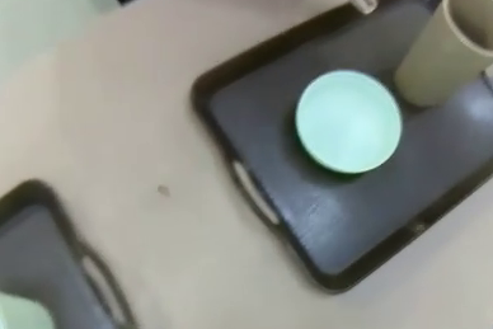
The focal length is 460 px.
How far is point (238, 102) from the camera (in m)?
0.53
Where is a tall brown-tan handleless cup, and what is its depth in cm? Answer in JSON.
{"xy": [436, 73], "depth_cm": 45.9}
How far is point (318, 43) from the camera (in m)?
0.57
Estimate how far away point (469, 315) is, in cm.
58.5
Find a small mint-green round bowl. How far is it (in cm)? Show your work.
Pixel: (348, 116)
Edge pixels: (296, 121), (400, 121)
Size in the image = 400 - 296 = 104 px
Actual size ~ 11.7 cm
Depth = focal length * actual size / size in the image = 460 * 11.7 / 104 = 51.8 cm
